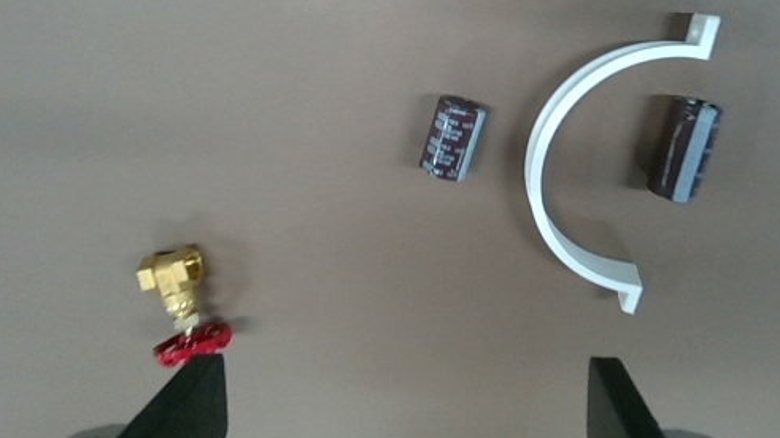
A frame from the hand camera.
(1) quick one: does the capacitor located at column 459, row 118 move right or left to get to the white arc bracket?
Solution: right
(2) Does the capacitor need to move down or up in the image so that it reaches the white arc bracket?
Solution: down
(3) Does the capacitor have a width above 50 mm? Return a boolean.
Solution: false
